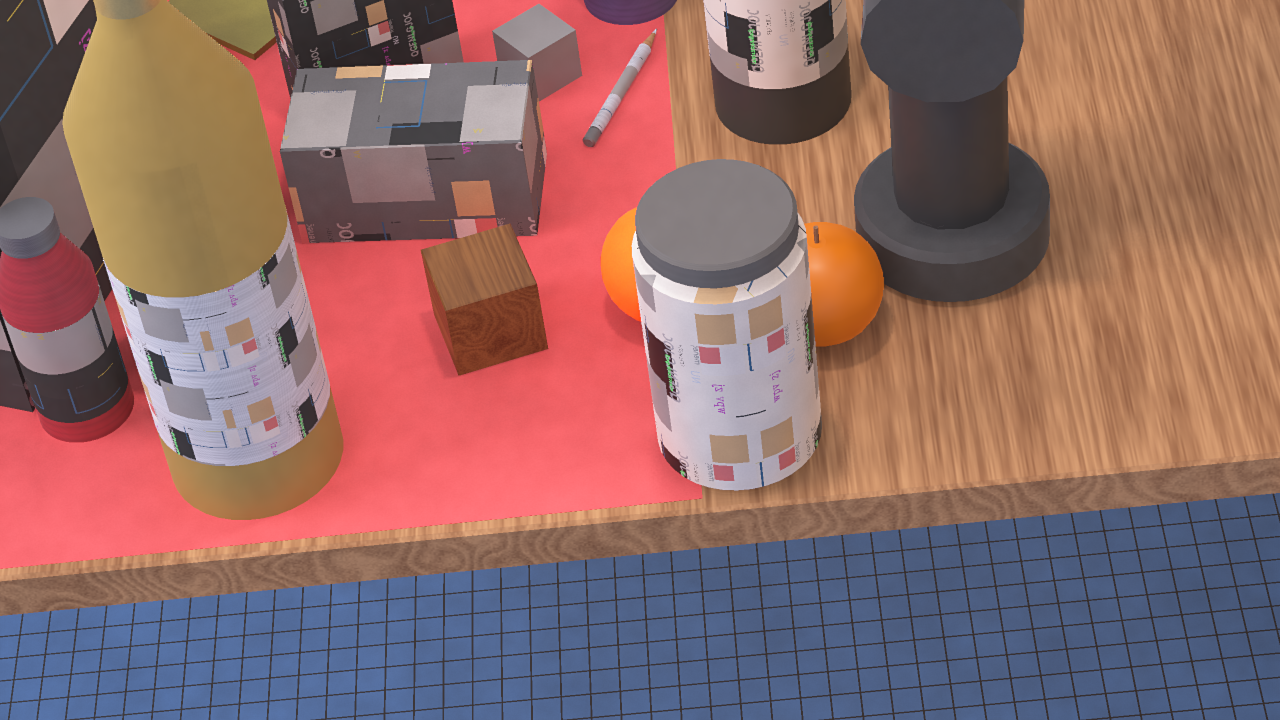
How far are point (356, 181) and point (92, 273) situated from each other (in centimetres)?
16.7

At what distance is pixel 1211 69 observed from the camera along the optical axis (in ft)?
5.41

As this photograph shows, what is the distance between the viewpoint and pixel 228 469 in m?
1.46

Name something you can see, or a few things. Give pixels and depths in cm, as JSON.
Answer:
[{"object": "box", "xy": [414, 151], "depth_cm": 156.9}, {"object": "bottle", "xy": [60, 326], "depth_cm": 147.7}]

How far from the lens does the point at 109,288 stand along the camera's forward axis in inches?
63.31

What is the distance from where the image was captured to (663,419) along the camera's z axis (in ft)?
4.76

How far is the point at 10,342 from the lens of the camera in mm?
1517

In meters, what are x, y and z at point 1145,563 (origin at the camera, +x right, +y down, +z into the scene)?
(0.377, 0.152, 2.237)

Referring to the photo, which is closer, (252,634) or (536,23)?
(536,23)

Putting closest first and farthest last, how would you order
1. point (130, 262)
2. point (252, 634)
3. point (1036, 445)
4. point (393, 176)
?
point (130, 262), point (1036, 445), point (393, 176), point (252, 634)

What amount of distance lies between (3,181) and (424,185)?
225mm

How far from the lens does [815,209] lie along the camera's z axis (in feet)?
5.25

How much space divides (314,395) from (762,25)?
0.32m

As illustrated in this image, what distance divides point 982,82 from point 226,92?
1.198ft

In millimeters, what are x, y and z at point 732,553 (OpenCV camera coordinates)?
(70, 147, 2284)

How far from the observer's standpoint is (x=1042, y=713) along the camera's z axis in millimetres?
2150

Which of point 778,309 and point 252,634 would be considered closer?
point 778,309

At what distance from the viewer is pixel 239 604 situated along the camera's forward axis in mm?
2297
